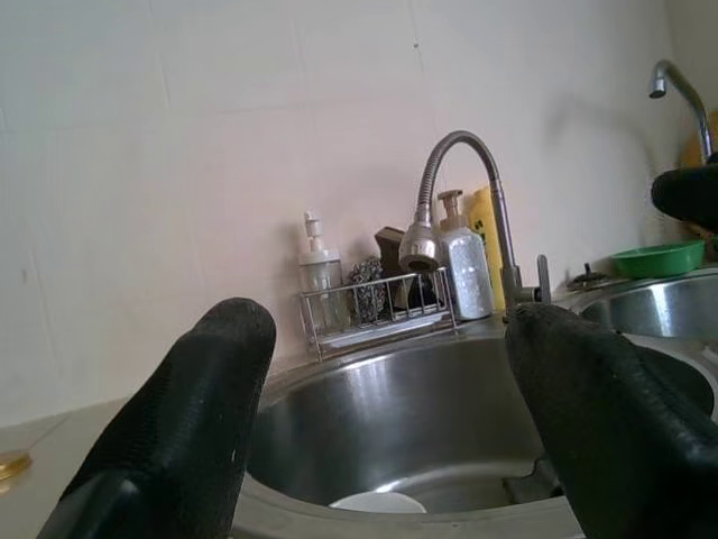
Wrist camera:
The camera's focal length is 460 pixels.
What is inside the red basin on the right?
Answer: The basin on the right is green, not red, and its contents can't be seen.
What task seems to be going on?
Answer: washing dishes at a sink
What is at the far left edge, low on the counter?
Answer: a round gold-coloured lid
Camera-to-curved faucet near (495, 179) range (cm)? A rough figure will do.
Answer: The camera is 61 centimeters from the curved faucet near (495, 179).
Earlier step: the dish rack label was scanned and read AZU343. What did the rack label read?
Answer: AZU343
